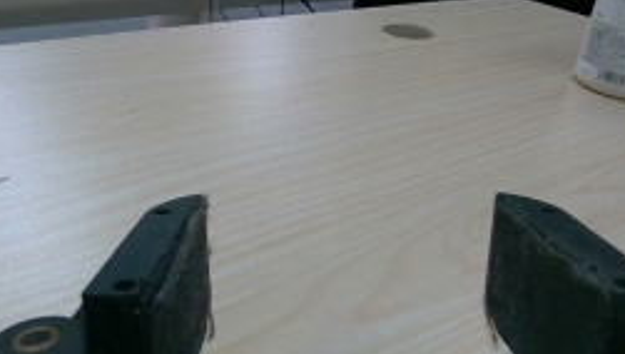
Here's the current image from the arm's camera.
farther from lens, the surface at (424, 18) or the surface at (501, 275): surface at (424, 18)
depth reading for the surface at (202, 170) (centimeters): 26.6
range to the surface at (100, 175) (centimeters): 25.5
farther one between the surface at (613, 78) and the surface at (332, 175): surface at (613, 78)
